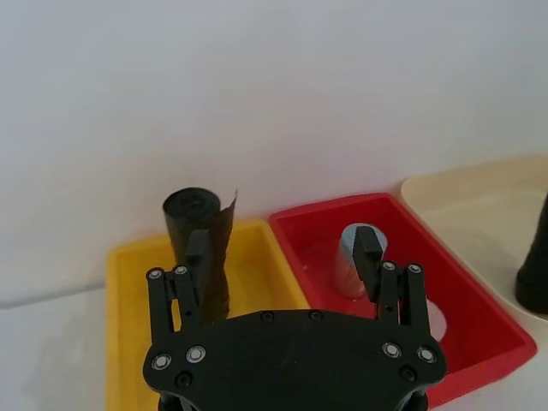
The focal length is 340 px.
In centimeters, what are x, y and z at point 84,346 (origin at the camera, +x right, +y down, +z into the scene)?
(-20.3, 15.5, 35.4)

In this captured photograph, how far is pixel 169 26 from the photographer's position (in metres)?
0.273

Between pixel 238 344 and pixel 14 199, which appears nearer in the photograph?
pixel 238 344

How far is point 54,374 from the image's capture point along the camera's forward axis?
33.0 centimetres

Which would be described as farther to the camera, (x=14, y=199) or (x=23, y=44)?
(x=14, y=199)

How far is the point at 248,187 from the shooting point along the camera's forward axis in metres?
0.398

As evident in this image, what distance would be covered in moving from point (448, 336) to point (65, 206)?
0.425 m

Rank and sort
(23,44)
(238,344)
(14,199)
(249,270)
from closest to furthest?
(238,344) → (23,44) → (14,199) → (249,270)

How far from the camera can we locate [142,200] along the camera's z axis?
35.9cm

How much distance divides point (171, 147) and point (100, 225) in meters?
0.120

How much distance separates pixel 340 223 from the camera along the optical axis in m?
0.456

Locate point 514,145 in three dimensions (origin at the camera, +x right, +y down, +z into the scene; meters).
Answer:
(0.366, -0.083, 0.513)

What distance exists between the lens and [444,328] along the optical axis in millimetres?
293

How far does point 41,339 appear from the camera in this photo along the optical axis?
0.357 meters

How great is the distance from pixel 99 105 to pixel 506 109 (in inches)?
19.76

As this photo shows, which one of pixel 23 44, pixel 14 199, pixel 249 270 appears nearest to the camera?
pixel 23 44

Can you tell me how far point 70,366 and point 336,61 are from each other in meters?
0.408

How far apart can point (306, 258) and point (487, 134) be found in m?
0.315

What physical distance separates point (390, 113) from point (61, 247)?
0.402 meters

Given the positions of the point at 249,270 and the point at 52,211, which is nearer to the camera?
the point at 52,211

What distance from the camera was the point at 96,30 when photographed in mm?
258

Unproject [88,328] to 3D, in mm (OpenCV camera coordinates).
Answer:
(-207, 142, 370)

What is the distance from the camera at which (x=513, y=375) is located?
13.55 inches
